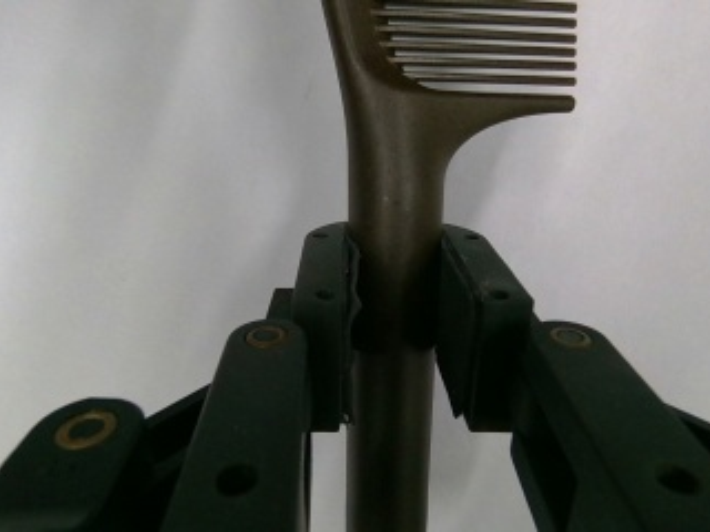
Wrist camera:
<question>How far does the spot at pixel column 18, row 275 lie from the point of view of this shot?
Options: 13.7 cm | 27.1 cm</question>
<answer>13.7 cm</answer>
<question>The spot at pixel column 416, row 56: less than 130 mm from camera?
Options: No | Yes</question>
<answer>Yes</answer>
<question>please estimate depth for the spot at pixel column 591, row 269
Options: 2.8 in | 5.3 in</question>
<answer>5.3 in</answer>
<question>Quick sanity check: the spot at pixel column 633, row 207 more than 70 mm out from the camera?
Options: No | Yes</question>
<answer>Yes</answer>
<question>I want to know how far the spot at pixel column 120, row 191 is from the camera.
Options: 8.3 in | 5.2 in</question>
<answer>5.2 in</answer>
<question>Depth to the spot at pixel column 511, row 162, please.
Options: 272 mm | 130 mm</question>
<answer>130 mm</answer>
